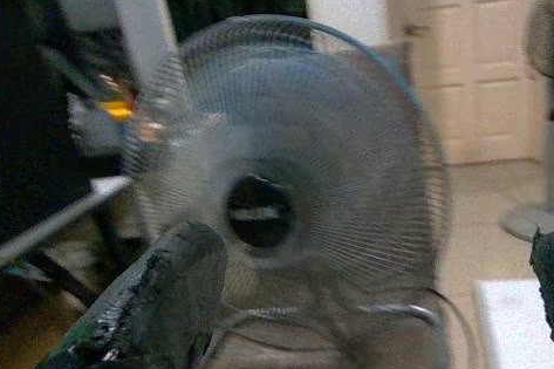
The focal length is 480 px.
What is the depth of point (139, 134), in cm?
58.8
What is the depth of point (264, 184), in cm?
52.7
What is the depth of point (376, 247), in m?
0.540
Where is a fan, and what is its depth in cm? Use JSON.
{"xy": [275, 135], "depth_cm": 52.6}
